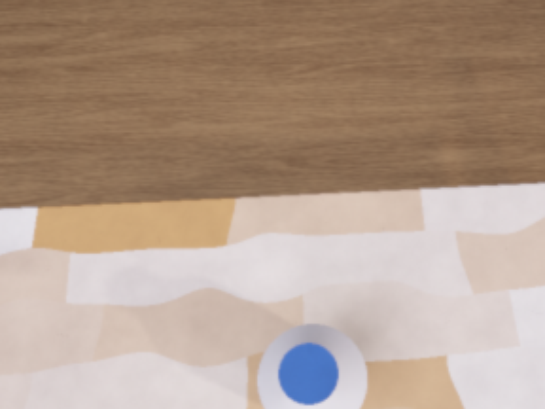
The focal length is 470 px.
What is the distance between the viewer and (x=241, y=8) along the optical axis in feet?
4.72

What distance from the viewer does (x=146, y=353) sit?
0.38 m

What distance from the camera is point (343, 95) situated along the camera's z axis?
4.192 feet

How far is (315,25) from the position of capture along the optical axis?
1.38m

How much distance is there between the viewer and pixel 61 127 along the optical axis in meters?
1.34

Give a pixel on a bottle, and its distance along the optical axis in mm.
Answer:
(311, 377), 218 mm
